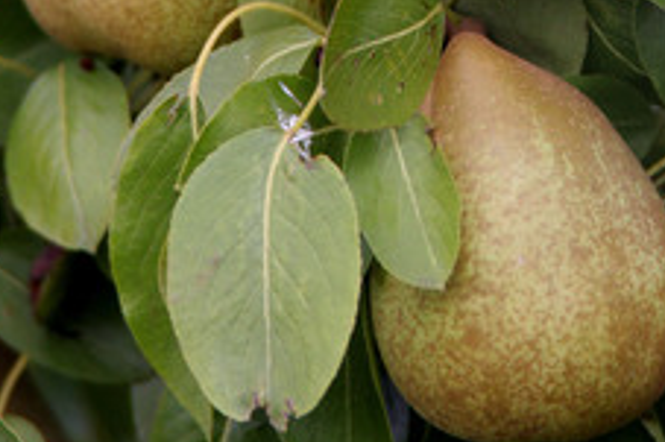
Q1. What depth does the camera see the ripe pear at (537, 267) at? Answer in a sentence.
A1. Its depth is about 58.7 cm.

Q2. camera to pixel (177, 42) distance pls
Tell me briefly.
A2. Depth: 67.9 cm.

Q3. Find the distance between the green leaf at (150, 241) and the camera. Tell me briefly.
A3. Looks like 62.3 cm.

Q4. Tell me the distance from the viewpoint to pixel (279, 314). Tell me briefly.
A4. 57.7 cm.

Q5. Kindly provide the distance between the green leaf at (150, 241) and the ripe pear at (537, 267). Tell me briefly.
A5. About 9.4 cm apart.

